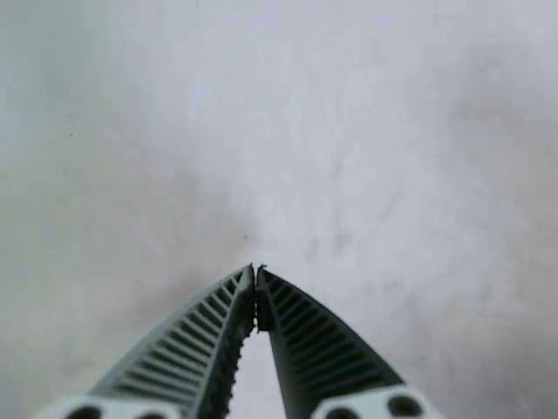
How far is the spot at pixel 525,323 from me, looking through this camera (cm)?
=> 14.2 cm
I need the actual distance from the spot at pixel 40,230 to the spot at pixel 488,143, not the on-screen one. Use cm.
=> 16.2 cm
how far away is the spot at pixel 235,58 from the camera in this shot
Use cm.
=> 14.0 cm
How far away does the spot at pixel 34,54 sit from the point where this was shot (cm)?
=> 13.9 cm
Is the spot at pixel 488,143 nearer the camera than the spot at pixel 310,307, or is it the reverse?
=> the spot at pixel 310,307
